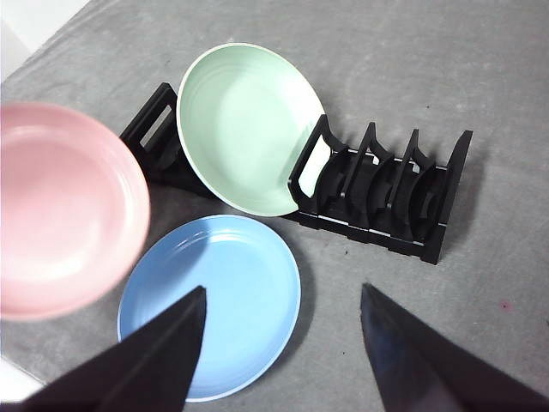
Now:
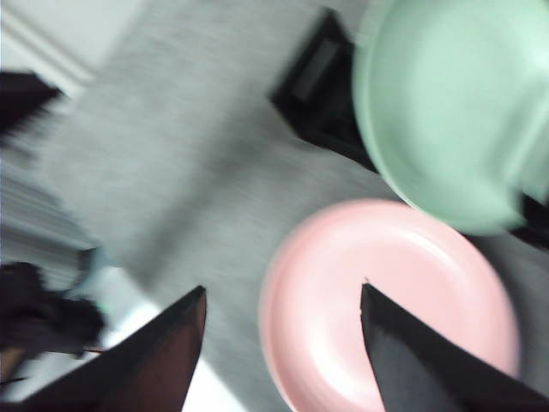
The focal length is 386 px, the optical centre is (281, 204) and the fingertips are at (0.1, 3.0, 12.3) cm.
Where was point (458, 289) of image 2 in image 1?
[269, 266]
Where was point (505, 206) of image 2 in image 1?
[290, 201]
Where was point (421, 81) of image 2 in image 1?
[226, 122]
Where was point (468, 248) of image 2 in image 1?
[271, 234]
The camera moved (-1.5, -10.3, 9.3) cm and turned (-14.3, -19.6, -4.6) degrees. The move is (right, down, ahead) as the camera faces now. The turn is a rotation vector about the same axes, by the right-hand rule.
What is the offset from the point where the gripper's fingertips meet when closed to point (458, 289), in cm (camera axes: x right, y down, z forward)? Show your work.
Same point in image 1: (269, 266)
Lens distortion: small
With the camera's turn undone = (269, 266) rotated by (14.3, 19.6, 4.6) degrees = (404, 173)
Shift in y = 173 - 289 = -116 px
Pixels from centre = 173 - 204 = -31 px
Depth = (focal length * move down - pixels from centre * move ahead) / shift = (386 * (-10.3) - (-31) * 9.3) / (-116) = (-3975.8 - (-288.3)) / (-116) = -3687.5 / (-116) = 31.8 cm
Right of the camera = (x - centre x) * depth / focal length = (458 - 281) * 31.8 / 386 = 14.6 cm
Down from the camera = (y - centre y) * depth / focal length = (289 - 204) * 31.8 / 386 = 7.0 cm
From the fingertips = (right, down, depth) - fingertips = (14.6, 7.0, 31.8) - (0.1, 3.0, 12.3) = (14.5, 4.0, 19.5) cm
Between the fingers? no
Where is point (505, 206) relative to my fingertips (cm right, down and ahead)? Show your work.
Same point in image 1: (290, 201)
Lens distortion: small
With the camera's turn undone = (290, 201) rotated by (14.3, 19.6, 4.6) degrees = (437, 104)
Shift in y = 104 - 206 = -102 px
Pixels from centre = 104 - 204 = -100 px
Depth = (focal length * move down - pixels from centre * move ahead) / shift = (386 * (-10.3) - (-100) * 9.3) / (-102) = (-3975.8 - (-930)) / (-102) = -3045.8 / (-102) = 29.9 cm
Right of the camera: about 17.2 cm
Down from the camera: about 0.1 cm
From the fingertips = (right, down, depth) - fingertips = (17.2, 0.1, 29.9) - (0.1, 3.0, 12.3) = (17.1, -2.9, 17.6) cm
Between the fingers? no
